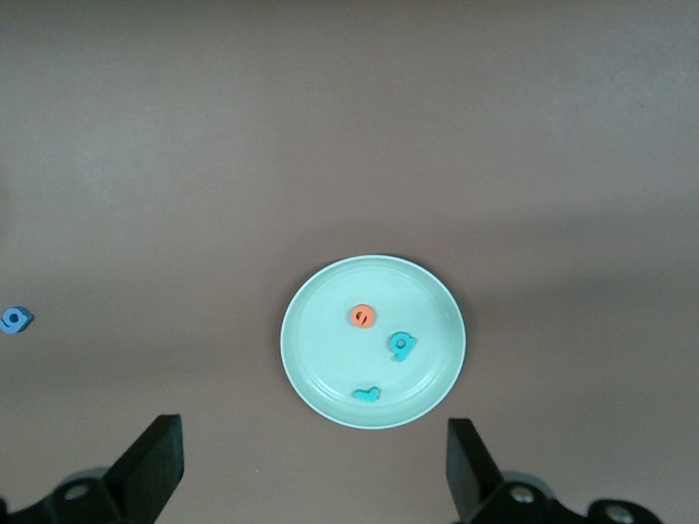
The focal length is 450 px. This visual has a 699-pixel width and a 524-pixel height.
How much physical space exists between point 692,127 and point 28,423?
31.97 inches

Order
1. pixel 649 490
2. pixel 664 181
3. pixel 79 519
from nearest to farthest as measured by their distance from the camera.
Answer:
pixel 79 519
pixel 664 181
pixel 649 490

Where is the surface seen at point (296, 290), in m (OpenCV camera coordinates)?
(-0.058, 0.031, 0.497)

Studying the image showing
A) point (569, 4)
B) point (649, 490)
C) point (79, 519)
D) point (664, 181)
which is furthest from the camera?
point (649, 490)

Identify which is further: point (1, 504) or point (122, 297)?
point (122, 297)

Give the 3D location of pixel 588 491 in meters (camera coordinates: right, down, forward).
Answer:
(0.289, 0.278, 0.537)

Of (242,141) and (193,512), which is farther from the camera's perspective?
(193,512)

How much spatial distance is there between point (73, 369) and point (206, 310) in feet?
0.584

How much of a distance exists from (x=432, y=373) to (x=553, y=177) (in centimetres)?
24.7

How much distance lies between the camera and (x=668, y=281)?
48.7 cm

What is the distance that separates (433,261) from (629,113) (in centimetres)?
24.7

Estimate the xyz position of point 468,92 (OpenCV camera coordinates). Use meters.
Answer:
(0.120, -0.171, 0.454)

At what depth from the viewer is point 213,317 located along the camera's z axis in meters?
0.505

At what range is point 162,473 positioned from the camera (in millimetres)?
132

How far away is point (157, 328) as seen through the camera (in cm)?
50.9

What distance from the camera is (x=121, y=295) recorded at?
1.647ft

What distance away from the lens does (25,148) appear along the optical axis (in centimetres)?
47.2

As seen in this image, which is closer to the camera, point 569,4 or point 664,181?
point 569,4

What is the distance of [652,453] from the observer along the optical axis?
1.726 ft

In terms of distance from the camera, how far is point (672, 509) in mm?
540

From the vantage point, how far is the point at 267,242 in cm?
48.7

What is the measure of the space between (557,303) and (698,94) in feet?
0.820

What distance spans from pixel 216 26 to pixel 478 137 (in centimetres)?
28.6
